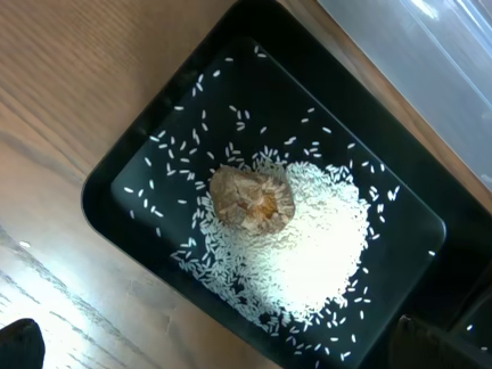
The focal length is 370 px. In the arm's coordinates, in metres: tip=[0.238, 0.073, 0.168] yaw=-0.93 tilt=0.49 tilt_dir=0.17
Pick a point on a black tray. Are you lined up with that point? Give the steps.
Black tray: pixel (281, 78)
Spot straight below the gripper: (157, 246)
Offset right in the picture ≈ 0.093 m
Offset up in the picture ≈ 0.128 m
Picture right, in the arm's axes = (cos(yaw), sin(yaw)) = (cos(-0.93), sin(-0.93)) = (0.598, -0.802)
Picture up, in the arm's axes = (-sin(yaw), cos(yaw)) = (0.802, 0.598)
Move = offset right × picture right + offset up × picture up = 0.093 × (0.598, -0.802) + 0.128 × (0.802, 0.598) = (0.158, 0.002) m
Goal = tip + move = (0.238, 0.073) + (0.158, 0.002) = (0.396, 0.075) m
Distance to move = √(0.158² + 0.002²) = 0.158 m
Lined up (within 0.02 m)? 0.158 ≥ 0.02, so no
